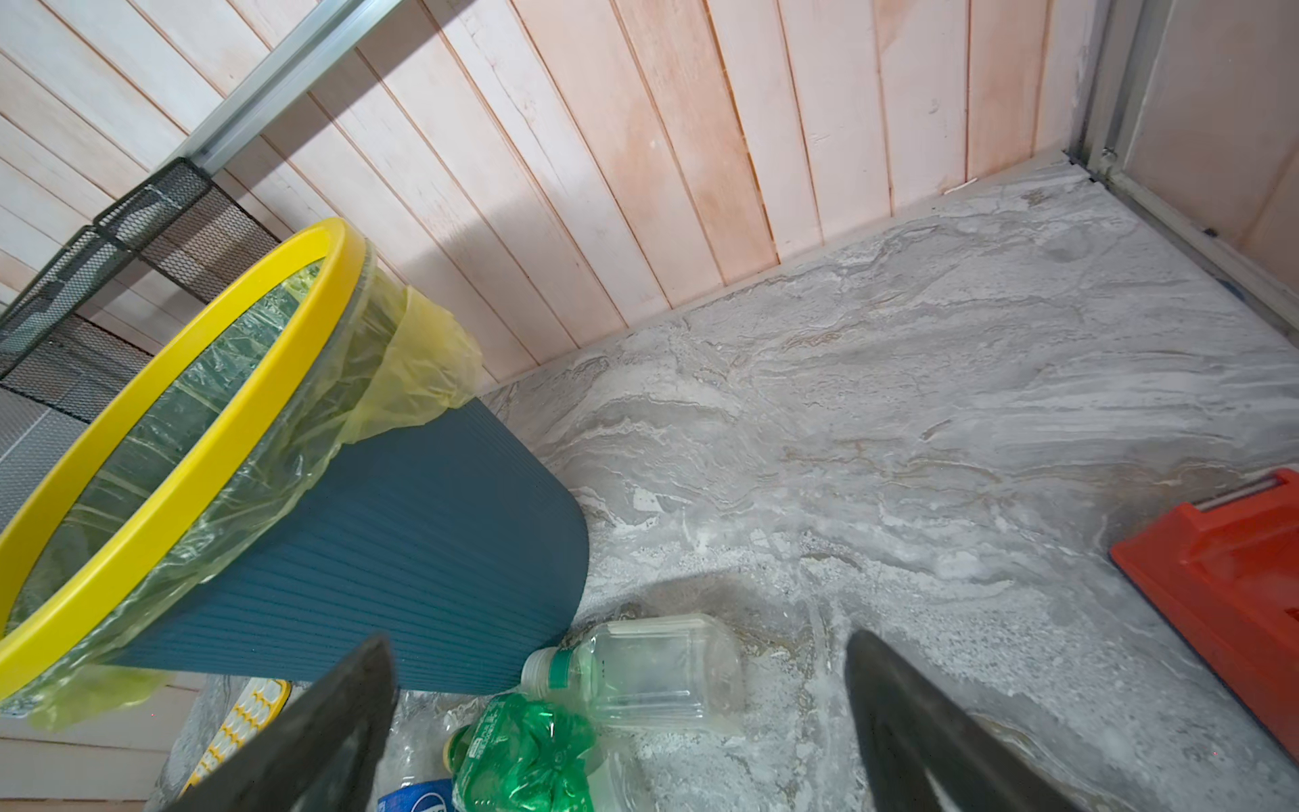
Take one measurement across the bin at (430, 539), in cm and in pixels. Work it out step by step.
Actual span: about 27.3 cm
Edge pixels: (280, 246), (296, 679)
Span in pixels = sqrt((296 - 280)^2 + (679 - 246)^2) = 433 px
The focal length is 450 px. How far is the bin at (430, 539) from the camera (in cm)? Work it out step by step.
Depth = focal length * actual span / span in pixels = 450 * 27.3 / 433 = 28.4 cm
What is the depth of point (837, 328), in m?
0.422
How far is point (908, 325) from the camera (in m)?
0.388
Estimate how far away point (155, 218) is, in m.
0.387
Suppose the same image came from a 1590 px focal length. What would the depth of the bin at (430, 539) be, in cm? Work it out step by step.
Depth = focal length * actual span / span in pixels = 1590 * 27.3 / 433 = 100.2 cm
